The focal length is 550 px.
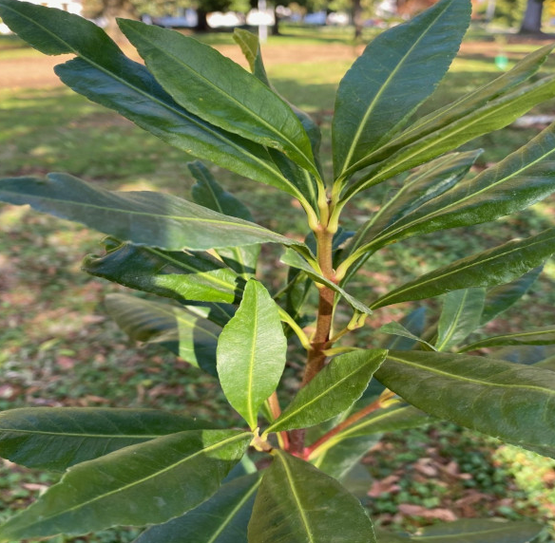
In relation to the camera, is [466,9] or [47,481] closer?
[466,9]

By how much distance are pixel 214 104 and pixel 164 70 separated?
3.2 inches

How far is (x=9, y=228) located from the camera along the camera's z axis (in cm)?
537

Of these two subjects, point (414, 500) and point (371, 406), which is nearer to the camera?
point (371, 406)

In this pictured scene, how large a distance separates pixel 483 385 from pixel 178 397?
2.65m

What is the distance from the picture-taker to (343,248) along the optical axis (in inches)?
40.9

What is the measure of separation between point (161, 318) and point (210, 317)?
24 centimetres

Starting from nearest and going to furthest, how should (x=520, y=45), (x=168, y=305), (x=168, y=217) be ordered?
(x=168, y=217) < (x=168, y=305) < (x=520, y=45)

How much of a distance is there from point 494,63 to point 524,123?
10126 millimetres

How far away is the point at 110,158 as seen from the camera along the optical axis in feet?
25.3

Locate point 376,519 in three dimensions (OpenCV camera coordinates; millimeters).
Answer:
(419, 1047, 2347)

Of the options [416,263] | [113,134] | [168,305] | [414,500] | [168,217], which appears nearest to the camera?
[168,217]

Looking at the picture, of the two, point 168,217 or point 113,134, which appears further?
point 113,134

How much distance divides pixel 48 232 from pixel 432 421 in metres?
5.01

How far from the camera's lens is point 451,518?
2374 millimetres

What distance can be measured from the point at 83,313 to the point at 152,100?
11.1ft

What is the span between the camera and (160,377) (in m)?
3.33

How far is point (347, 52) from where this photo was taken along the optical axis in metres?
23.5

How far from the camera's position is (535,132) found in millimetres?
7945

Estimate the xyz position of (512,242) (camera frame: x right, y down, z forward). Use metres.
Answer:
(0.36, -0.04, 0.84)

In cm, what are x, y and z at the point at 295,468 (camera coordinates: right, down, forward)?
(3, 31, 88)

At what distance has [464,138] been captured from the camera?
2.38 ft

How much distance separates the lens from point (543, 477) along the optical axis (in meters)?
2.56
